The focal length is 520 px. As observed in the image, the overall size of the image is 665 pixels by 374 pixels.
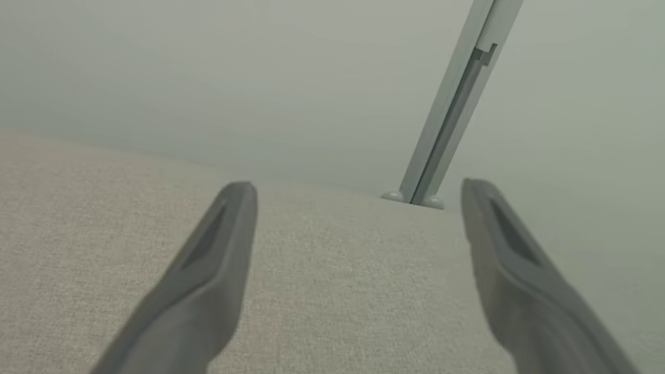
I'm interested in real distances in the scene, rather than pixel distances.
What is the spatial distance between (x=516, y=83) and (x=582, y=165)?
0.20m

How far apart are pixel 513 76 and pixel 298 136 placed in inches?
12.92

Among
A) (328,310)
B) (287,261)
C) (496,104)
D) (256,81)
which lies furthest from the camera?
(496,104)

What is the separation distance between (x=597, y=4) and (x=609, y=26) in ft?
0.14

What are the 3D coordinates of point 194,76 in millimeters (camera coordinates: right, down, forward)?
(-174, -141, 657)

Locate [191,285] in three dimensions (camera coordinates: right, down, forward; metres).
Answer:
(-0.021, 0.015, 0.080)

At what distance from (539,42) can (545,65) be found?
0.04 meters

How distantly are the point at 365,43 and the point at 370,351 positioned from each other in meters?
0.48

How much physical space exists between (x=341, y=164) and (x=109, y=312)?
1.686 ft

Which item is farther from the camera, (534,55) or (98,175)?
(534,55)

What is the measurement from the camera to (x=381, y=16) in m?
0.66

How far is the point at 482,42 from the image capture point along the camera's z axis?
0.71m

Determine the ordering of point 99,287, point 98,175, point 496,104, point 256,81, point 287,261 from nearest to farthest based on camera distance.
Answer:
point 99,287
point 287,261
point 98,175
point 256,81
point 496,104

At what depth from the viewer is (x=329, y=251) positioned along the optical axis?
1.197ft

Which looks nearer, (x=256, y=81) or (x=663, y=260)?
(x=663, y=260)

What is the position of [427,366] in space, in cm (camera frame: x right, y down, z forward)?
(5.3, 10.0, 28.9)

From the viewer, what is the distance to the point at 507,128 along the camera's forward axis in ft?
2.55

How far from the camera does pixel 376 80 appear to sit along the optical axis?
2.293 ft

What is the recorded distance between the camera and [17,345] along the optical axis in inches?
9.18

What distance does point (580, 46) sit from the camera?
72.6cm

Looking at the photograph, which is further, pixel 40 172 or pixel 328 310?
pixel 40 172

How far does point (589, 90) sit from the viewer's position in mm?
761

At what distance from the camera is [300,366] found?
0.27 metres
